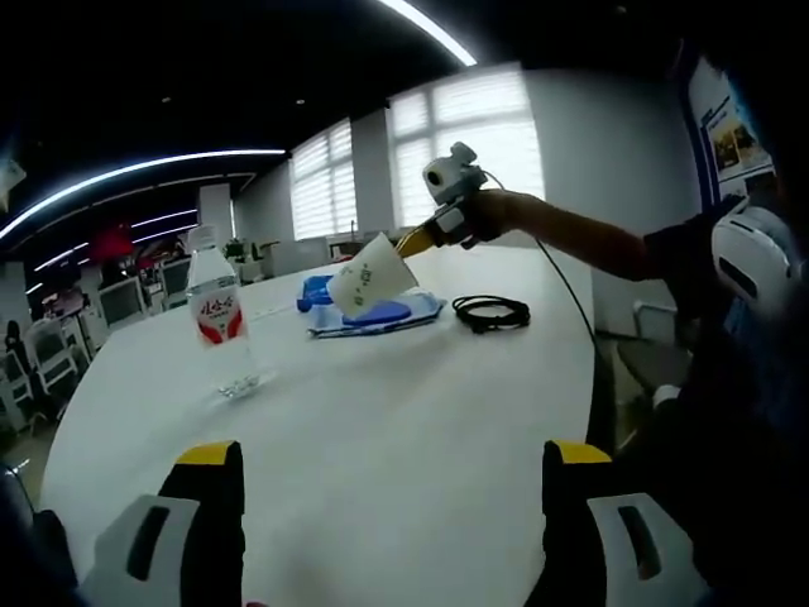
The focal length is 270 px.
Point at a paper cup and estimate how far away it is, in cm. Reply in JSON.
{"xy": [374, 277], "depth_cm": 26.1}
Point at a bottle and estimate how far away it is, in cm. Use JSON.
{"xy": [215, 306], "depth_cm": 20.2}
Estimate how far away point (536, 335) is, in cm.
33.0
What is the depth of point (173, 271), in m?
1.822
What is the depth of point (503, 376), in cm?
24.9
